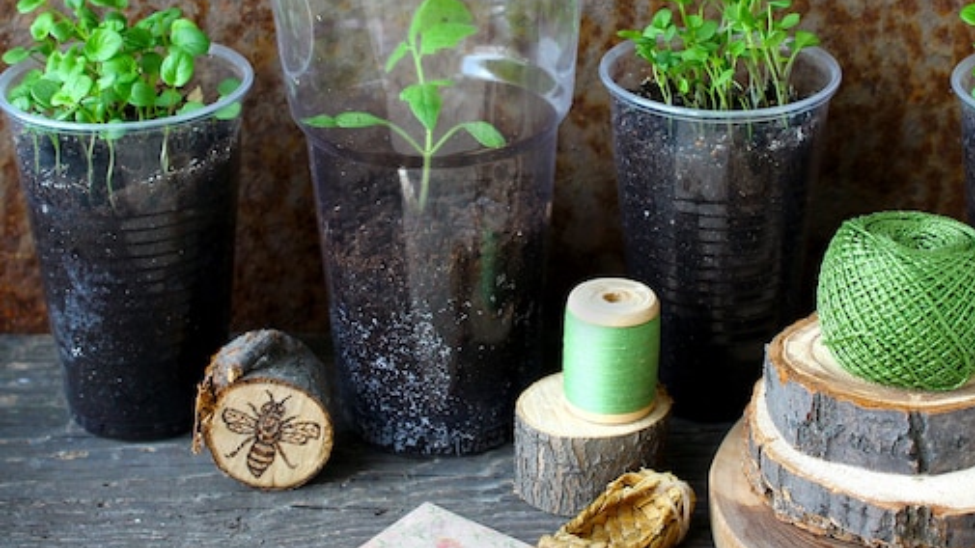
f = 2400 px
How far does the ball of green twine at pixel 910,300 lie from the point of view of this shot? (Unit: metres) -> 0.657
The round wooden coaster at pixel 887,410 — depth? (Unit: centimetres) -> 65.4
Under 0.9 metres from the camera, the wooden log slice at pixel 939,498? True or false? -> True.
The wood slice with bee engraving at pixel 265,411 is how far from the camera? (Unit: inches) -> 27.8
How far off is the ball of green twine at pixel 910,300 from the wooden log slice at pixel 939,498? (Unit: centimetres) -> 5.4
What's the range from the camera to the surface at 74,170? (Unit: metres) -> 0.705
